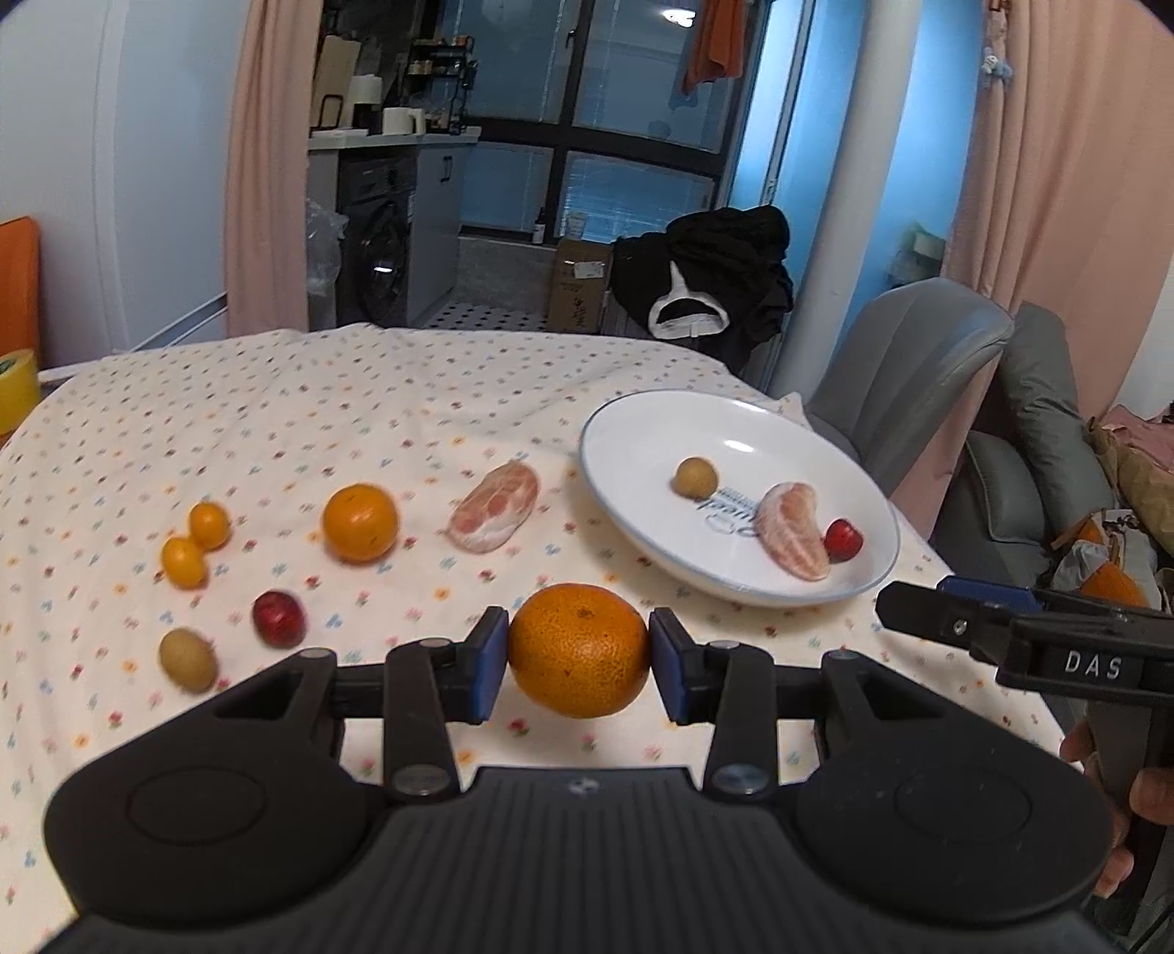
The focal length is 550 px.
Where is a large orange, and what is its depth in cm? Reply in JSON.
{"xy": [577, 641], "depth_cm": 13.6}
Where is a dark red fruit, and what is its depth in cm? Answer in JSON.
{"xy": [279, 617], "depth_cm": 20.5}
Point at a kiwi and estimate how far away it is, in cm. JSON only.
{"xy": [189, 664], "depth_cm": 17.3}
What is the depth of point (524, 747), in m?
0.200
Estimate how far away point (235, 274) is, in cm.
95.7
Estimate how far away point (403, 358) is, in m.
0.443
